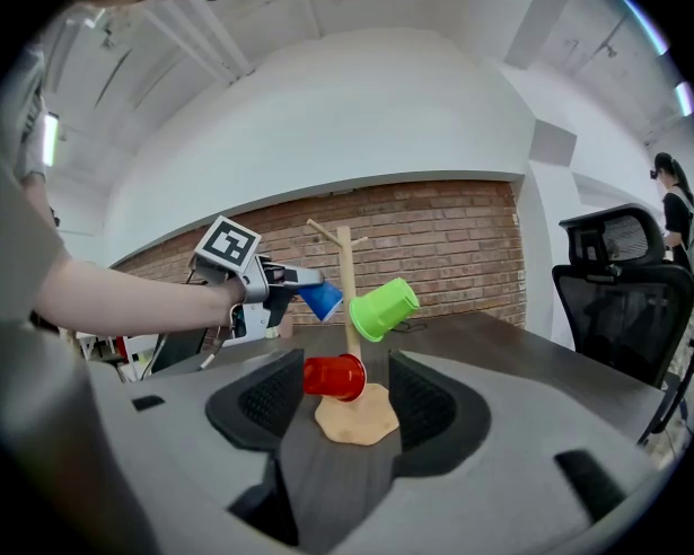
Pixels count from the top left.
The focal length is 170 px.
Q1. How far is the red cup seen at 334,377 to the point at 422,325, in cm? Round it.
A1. Estimated: 61 centimetres.

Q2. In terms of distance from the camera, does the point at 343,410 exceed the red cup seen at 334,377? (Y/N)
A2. Y.

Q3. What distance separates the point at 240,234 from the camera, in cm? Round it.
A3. It's 19 centimetres away.

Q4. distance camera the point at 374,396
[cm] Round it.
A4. Its depth is about 31 centimetres.

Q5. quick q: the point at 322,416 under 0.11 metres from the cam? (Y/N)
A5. N.

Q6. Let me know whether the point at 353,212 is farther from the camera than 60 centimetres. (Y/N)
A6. Y.

